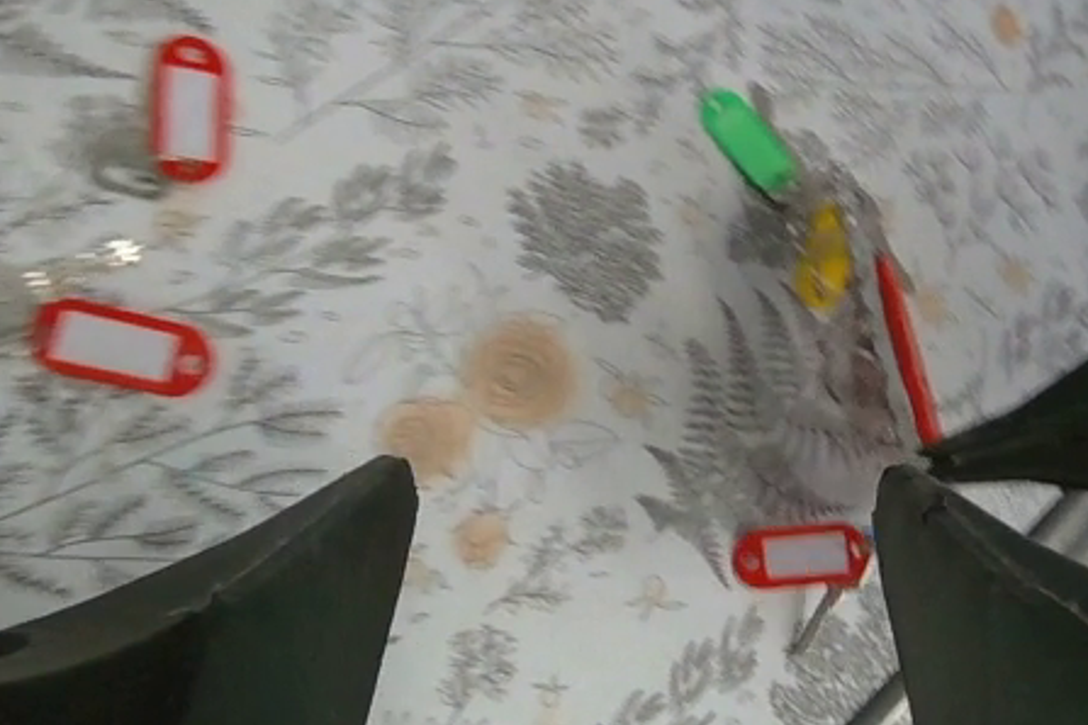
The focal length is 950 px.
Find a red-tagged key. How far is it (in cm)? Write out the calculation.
Position in the image: (83, 339)
Endpoints: (114, 384), (131, 313)
Size in the image = √((131 − 114)² + (384 − 313)²) = 73 px
True size ≈ 2.1 cm
Distance from the camera = focal length × true size / size in the image = 950 × 2.1 / 73 = 27.3 cm
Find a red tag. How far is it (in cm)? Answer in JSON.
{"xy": [193, 81], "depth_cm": 29.4}
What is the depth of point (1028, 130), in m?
0.471
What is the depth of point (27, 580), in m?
0.255
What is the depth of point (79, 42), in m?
0.285
